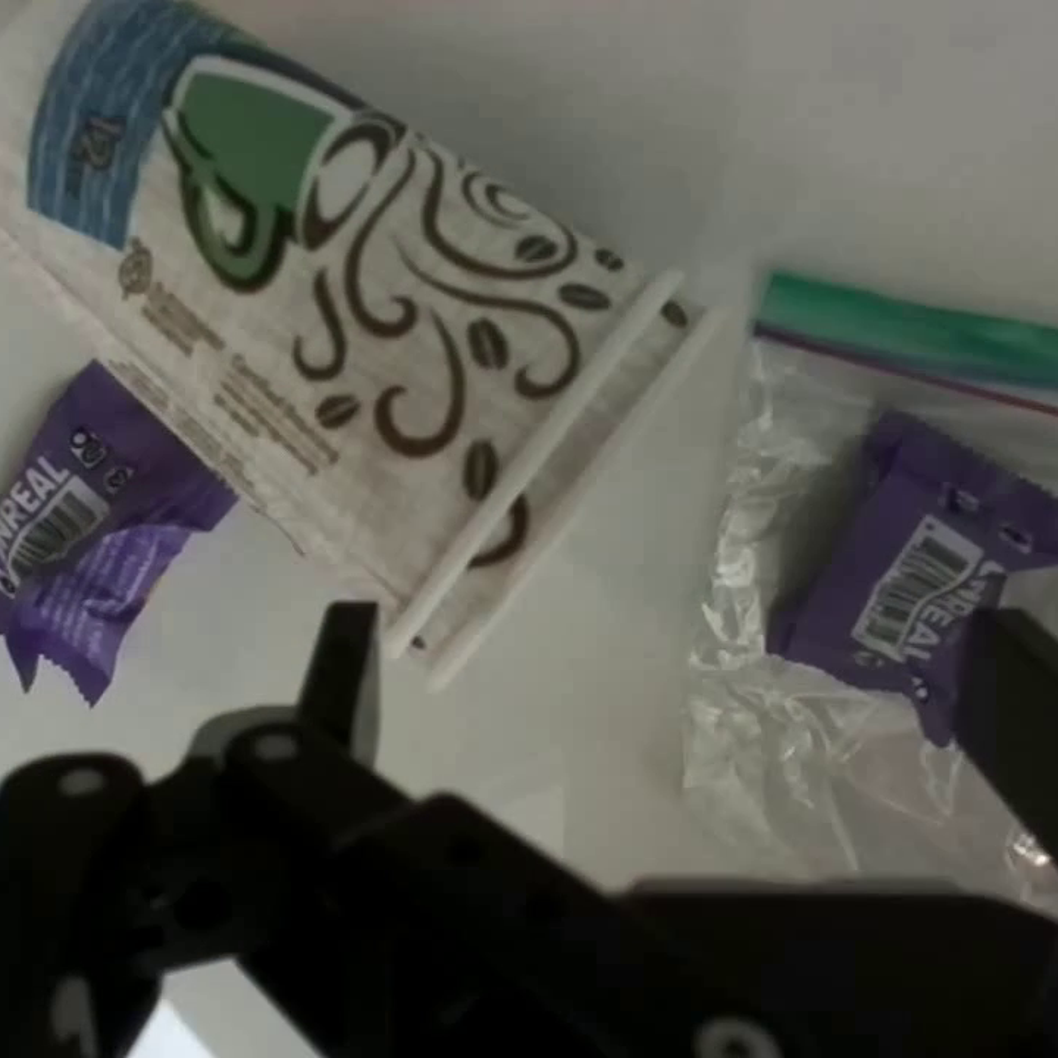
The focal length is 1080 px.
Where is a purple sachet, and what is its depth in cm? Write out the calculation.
Pixel: (112, 494)
Edge pixels: (8, 488), (152, 587)
Span in pixels = √((152 - 8)² + (587 - 488)²) = 175 px
Real span ≈ 3.9 cm
Distance from the camera = focal length × real span / span in pixels = 1080 × 3.9 / 175 = 24.1 cm
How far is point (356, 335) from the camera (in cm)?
16.6
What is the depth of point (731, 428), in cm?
23.9
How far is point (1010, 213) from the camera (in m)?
0.223
